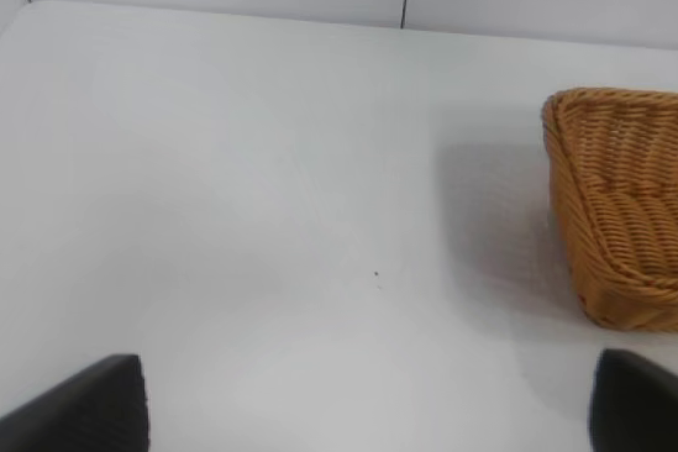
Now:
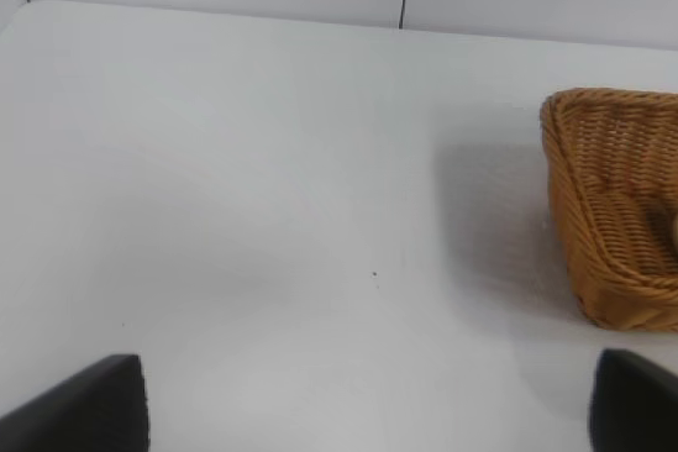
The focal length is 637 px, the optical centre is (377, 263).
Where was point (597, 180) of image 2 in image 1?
[599, 180]
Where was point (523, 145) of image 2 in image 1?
[524, 144]
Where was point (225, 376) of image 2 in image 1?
[226, 375]
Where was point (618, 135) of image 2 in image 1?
[620, 134]
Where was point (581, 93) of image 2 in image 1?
[582, 92]
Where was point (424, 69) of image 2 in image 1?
[425, 69]
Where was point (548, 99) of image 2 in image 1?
[550, 98]
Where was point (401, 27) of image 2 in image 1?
[402, 27]
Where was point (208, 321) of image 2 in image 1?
[208, 321]
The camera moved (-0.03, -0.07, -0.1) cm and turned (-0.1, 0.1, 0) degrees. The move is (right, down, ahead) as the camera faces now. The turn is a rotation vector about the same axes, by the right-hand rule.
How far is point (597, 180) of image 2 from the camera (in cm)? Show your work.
Match in image 1: (599, 180)
Lens distortion: small
Without the rotation = (599, 180) rotated by (0.1, -0.1, 0) degrees = (598, 179)
Shift in x = 598 - 597 = 1 px, too small to triangulate
Depth: about 52.8 cm
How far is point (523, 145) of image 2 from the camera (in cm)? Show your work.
Match in image 1: (524, 144)
Lens distortion: small
Without the rotation = (524, 144) rotated by (0.1, -0.1, 0) degrees = (523, 143)
Shift in y = 143 - 145 = -2 px, too small to triangulate
Depth: about 58.3 cm
